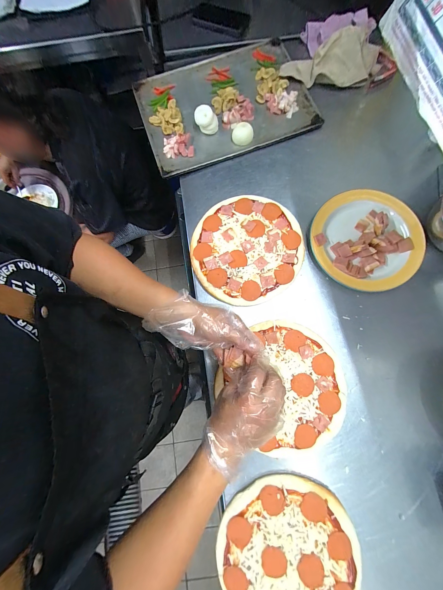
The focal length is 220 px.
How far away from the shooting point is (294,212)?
576mm

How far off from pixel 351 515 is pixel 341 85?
106.2 cm

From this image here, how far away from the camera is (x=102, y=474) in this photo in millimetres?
237

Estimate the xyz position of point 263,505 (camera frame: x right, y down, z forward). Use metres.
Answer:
(0.079, 0.400, 0.426)

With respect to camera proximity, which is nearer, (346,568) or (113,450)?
(113,450)

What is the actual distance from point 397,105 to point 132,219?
104.0cm

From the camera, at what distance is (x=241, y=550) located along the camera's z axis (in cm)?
41.4

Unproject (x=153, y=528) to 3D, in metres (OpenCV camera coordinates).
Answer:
(-0.081, 0.278, 0.267)

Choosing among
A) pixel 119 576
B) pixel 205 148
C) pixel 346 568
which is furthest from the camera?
pixel 205 148

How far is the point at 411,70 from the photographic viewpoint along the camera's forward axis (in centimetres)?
25.4

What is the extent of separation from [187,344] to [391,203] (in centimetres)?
55.7

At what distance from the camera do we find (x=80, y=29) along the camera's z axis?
811 mm

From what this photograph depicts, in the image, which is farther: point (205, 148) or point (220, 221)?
point (205, 148)

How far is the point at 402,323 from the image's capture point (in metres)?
0.499

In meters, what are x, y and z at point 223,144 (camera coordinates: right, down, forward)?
(0.006, -0.408, 0.607)

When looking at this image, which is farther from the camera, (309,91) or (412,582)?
(309,91)

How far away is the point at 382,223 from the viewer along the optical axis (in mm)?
518

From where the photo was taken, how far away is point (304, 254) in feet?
1.742

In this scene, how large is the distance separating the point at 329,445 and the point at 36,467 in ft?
1.598

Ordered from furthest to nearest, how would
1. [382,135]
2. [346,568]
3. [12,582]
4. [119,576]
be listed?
[382,135], [346,568], [119,576], [12,582]

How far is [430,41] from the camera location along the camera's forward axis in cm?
23.8

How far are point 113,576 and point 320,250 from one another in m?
0.608

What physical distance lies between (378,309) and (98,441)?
0.568 m
